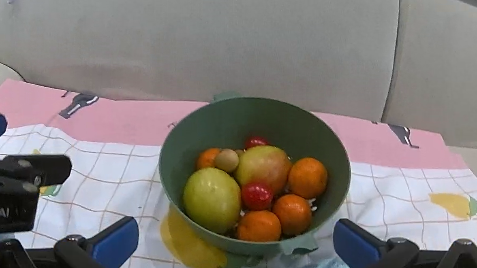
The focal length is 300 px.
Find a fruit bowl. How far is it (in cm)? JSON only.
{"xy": [224, 123], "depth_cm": 37.6}
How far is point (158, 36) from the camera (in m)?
0.475
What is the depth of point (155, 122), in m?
0.459
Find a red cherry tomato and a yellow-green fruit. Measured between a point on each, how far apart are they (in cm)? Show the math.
Red cherry tomato: pixel (256, 194), depth ~ 31.1 cm
Yellow-green fruit: pixel (211, 194), depth ~ 30.2 cm
Difference across the image ~ 4.5 cm
Depth difference = 31.1 - 30.2 = 0.9 cm
Distance = sqrt(difference across the image**2 + depth difference**2) = sqrt(4.5**2 + 0.9**2) = 4.6 cm
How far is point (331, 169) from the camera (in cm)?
33.1
